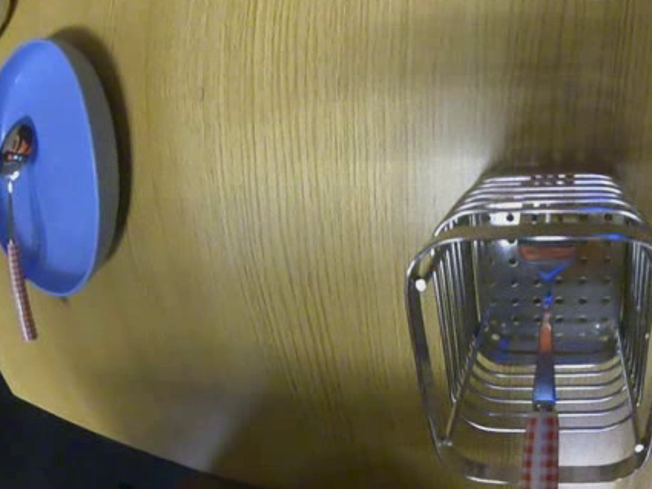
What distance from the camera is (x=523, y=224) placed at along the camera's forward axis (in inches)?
5.20

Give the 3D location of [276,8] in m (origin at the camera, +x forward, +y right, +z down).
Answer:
(0.230, -0.037, -0.134)

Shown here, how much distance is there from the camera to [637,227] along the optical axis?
0.399 ft

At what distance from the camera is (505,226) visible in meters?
0.134

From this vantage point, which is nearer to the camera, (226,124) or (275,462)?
(226,124)

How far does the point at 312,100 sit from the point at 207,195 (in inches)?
3.58

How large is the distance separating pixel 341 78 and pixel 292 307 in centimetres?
14.9

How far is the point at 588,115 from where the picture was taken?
186mm

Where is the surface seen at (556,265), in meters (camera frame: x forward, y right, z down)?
(0.206, 0.101, 0.010)

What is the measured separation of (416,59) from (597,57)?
0.078 m

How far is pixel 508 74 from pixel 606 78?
0.138ft

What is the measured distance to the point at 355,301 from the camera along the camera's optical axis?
0.904 ft

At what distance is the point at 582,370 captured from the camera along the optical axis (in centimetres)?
20.6

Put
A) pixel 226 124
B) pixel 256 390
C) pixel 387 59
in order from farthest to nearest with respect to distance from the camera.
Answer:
pixel 256 390 → pixel 226 124 → pixel 387 59

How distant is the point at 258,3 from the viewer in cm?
23.4

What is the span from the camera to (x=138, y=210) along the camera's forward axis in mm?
321

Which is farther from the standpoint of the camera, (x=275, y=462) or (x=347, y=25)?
(x=275, y=462)

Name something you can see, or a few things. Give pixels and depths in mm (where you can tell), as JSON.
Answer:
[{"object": "wire cutlery holder", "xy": [582, 290]}, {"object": "fork", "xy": [539, 452], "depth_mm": 121}, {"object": "blue plate", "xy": [62, 163]}]
